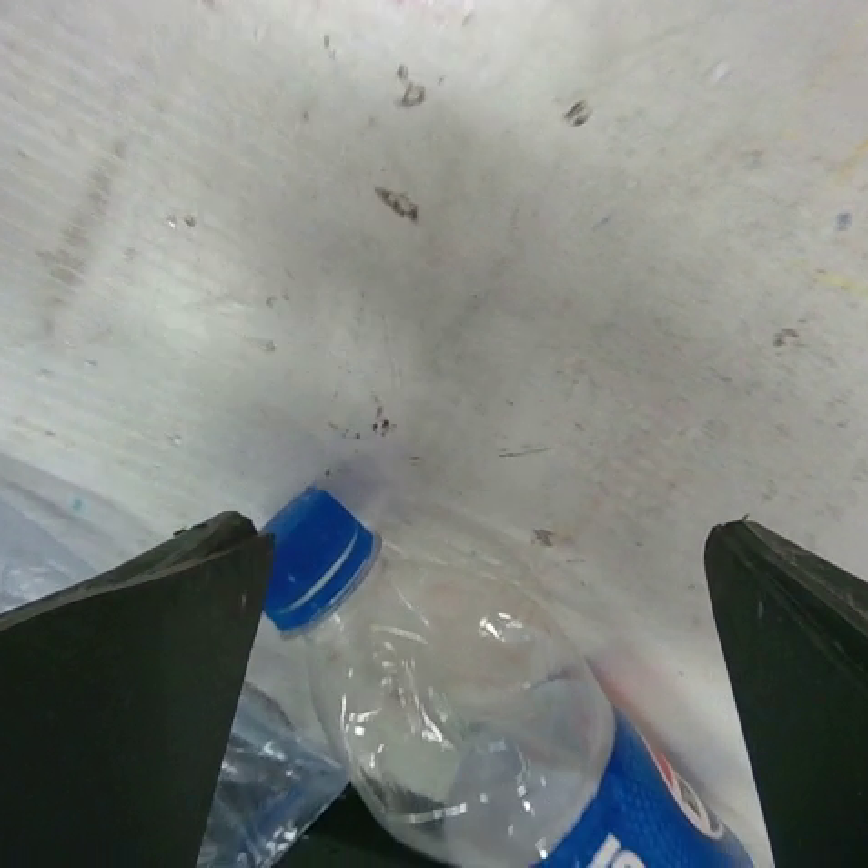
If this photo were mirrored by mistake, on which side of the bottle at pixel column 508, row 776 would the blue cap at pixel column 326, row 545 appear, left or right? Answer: right
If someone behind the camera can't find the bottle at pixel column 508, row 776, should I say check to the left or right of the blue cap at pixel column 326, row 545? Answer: right
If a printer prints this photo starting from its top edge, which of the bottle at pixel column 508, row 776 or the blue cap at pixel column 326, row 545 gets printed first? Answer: the blue cap
